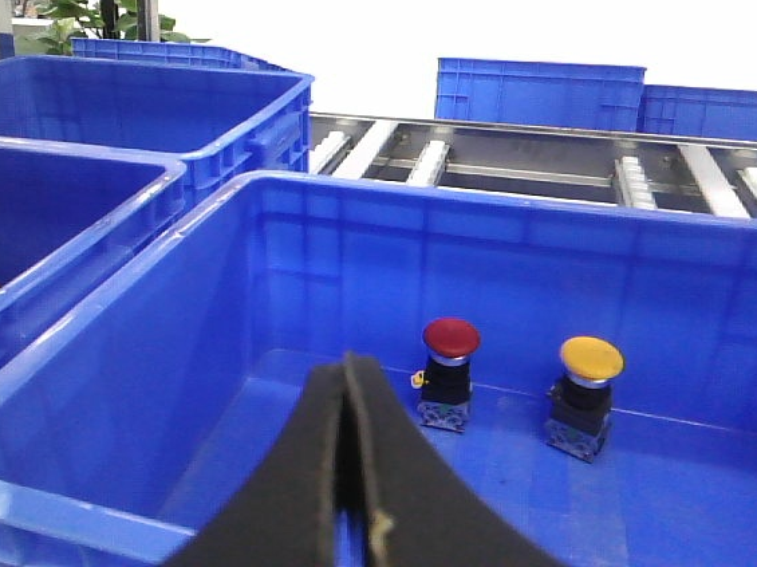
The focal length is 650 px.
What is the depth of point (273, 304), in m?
0.520
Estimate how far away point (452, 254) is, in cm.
45.9
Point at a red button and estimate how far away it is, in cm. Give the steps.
Location: (450, 335)
Opposite edges: (424, 337), (480, 337)
Span in the image = 480 - 424 = 56 px
Physical span ~ 3.7 cm
Depth = focal length * physical span / span in the image = 650 * 3.7 / 56 = 42.9 cm
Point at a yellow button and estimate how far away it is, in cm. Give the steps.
Location: (591, 358)
Opposite edges: (562, 358), (623, 358)
Span in the image = 623 - 562 = 61 px
Physical span ~ 3.7 cm
Depth = focal length * physical span / span in the image = 650 * 3.7 / 61 = 39.4 cm
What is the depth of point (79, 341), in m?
0.305
